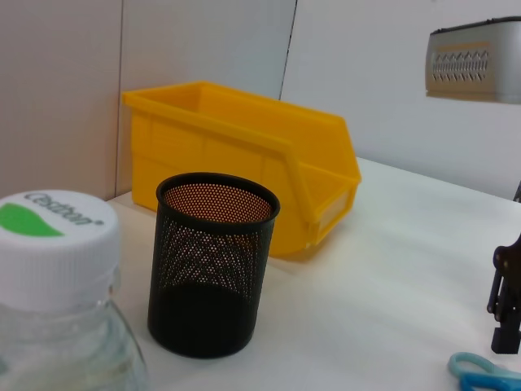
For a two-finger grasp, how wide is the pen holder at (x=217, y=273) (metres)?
roughly 0.074 metres
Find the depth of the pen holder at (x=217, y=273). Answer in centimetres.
roughly 31.2 centimetres
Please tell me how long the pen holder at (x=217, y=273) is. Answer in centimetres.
roughly 12.7 centimetres
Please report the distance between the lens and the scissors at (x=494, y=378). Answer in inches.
roughly 13.6 inches
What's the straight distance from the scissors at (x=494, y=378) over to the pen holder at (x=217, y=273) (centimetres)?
roughly 20.7 centimetres
